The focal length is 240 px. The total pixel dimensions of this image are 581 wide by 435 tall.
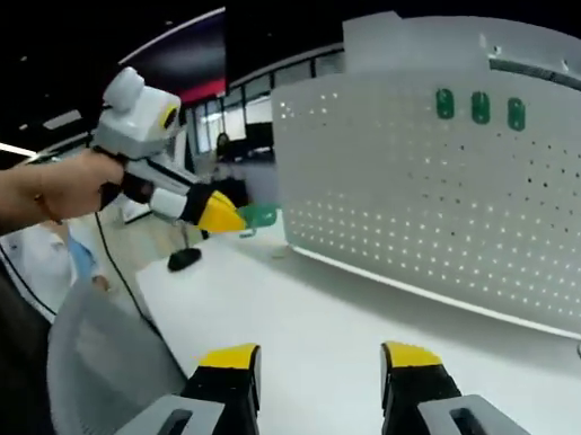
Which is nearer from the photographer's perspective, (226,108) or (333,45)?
(333,45)

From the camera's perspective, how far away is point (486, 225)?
251mm

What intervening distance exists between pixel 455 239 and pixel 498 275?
9.4 centimetres

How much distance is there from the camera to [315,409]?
0.205 metres

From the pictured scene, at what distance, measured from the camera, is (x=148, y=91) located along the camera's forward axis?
0.523 feet

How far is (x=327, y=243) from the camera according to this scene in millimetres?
488

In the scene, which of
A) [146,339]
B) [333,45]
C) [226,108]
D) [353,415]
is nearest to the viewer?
[353,415]

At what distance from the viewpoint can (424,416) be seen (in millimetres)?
41

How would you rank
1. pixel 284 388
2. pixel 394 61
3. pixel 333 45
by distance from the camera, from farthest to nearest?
1. pixel 333 45
2. pixel 394 61
3. pixel 284 388

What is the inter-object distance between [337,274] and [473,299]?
0.264 metres

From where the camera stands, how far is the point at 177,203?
19.2 cm

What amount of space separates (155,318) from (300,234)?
14.25 inches

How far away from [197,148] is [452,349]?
19.138 ft

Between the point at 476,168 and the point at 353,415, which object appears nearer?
the point at 353,415

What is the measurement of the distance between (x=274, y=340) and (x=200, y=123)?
6.086 meters

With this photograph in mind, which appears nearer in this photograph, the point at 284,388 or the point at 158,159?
the point at 158,159

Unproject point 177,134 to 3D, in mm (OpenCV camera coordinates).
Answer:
(-448, -327, 826)

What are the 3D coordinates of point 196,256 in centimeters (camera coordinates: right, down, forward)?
(-24.1, 9.5, 57.3)

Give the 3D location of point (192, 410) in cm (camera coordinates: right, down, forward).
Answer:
(-3.2, 5.6, 4.9)

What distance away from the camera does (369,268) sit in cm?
42.9

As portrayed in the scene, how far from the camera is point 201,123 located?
5.355 meters

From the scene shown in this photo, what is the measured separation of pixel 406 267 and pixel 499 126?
27.6cm

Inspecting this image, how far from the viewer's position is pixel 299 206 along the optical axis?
513mm
